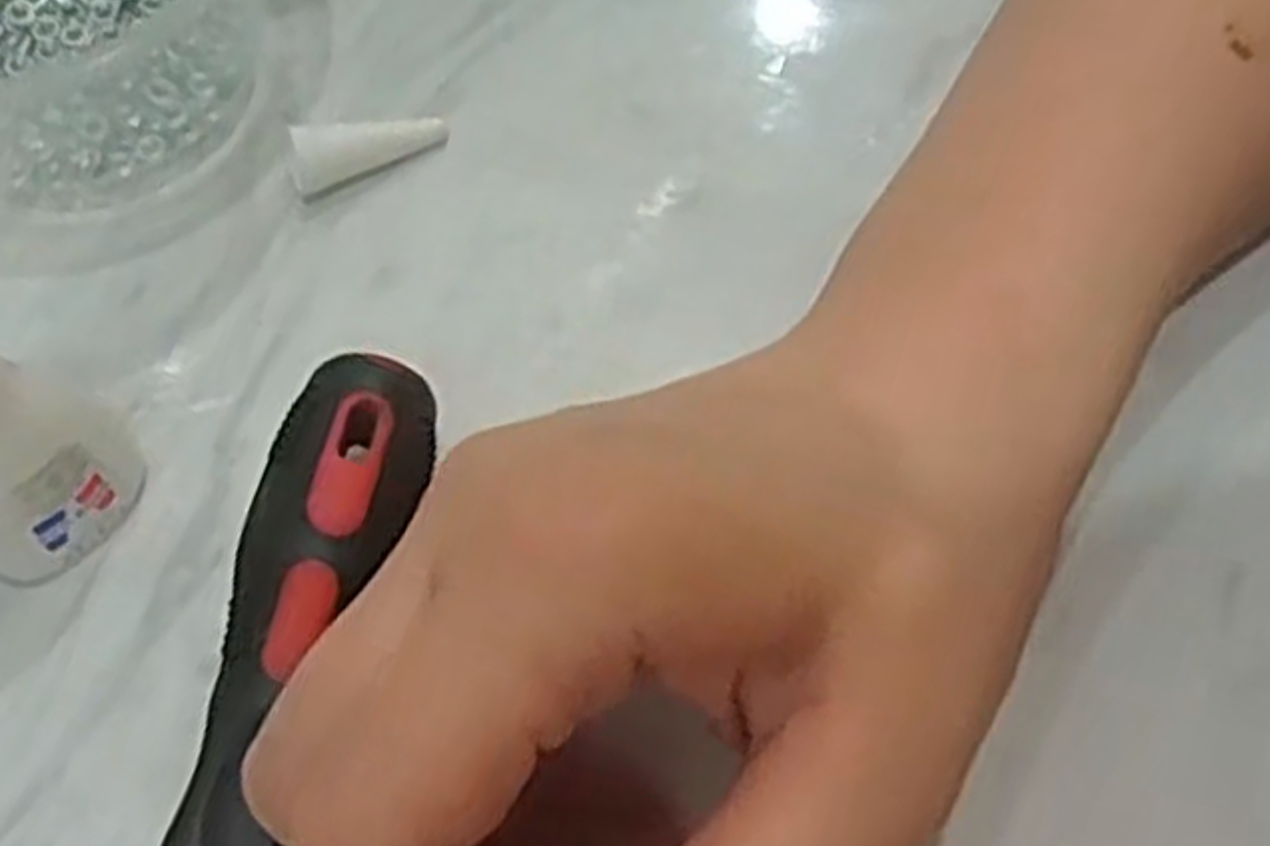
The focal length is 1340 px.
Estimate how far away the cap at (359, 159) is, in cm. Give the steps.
Opposite edges: (290, 153), (447, 142)
True size ≈ 3.4 cm
Size in the image = √((447 − 290)² + (153 − 142)²) = 157 px
Depth = focal length × true size ÷ size in the image = 1340 × 3.4 ÷ 157 = 29.0 cm
